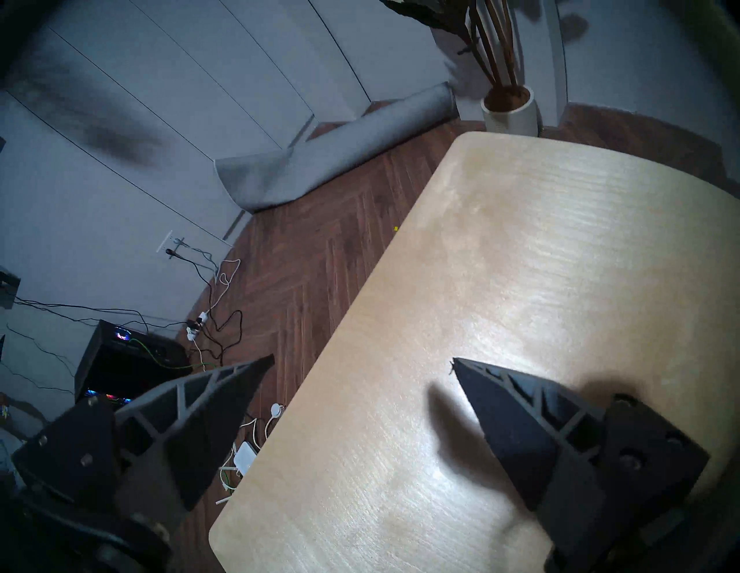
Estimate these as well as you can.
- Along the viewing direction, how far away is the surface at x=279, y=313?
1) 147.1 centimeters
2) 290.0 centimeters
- 1)
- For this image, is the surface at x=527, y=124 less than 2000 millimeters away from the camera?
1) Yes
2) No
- 1)
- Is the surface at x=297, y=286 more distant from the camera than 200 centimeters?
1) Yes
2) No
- 2)
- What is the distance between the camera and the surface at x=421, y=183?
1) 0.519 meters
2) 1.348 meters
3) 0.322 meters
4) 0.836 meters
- 2)
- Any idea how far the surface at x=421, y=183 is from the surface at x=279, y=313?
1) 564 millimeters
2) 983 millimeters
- 2)
